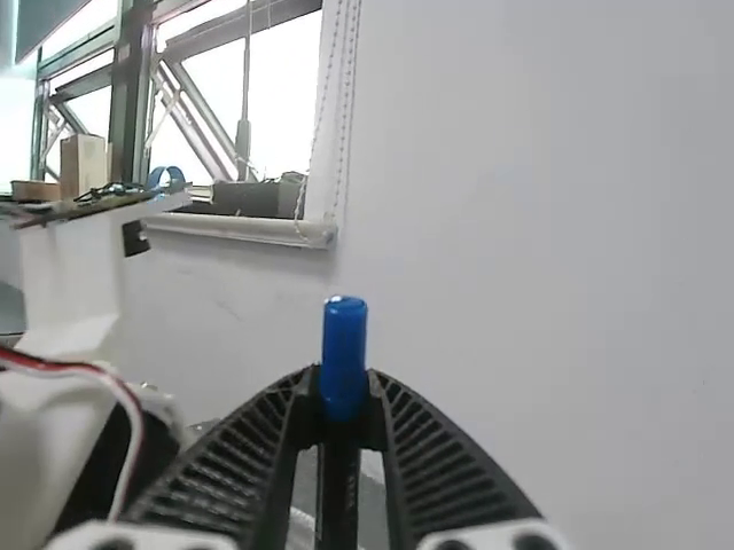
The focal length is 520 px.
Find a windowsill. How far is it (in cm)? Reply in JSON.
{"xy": [254, 229], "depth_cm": 83.3}
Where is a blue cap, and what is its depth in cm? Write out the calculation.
Location: (342, 380)
Opposite edges: (342, 421), (344, 297)
Apparent span = √((344 - 342)² + (421 - 297)²) = 124 px
True span ≈ 2.9 cm
Depth = focal length · true span / apparent span = 520 · 2.9 / 124 = 12.2 cm
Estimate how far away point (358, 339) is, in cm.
12.2
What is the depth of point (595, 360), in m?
0.480
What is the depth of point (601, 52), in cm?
47.3
